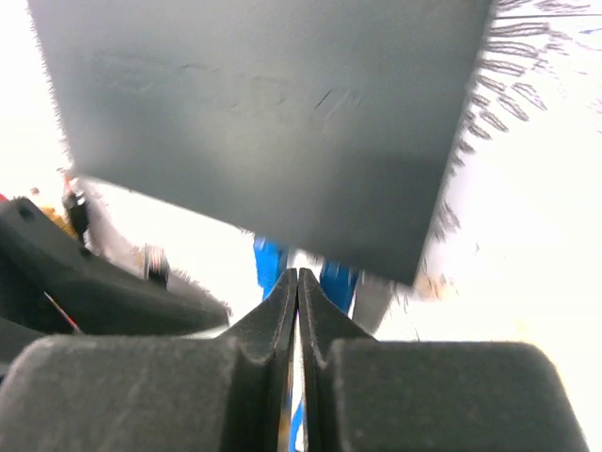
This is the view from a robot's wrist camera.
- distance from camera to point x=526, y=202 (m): 0.11
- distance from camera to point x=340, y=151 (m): 0.10
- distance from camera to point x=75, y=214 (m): 0.23
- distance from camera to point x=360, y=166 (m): 0.10
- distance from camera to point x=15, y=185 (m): 0.27
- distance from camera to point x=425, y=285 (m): 0.14
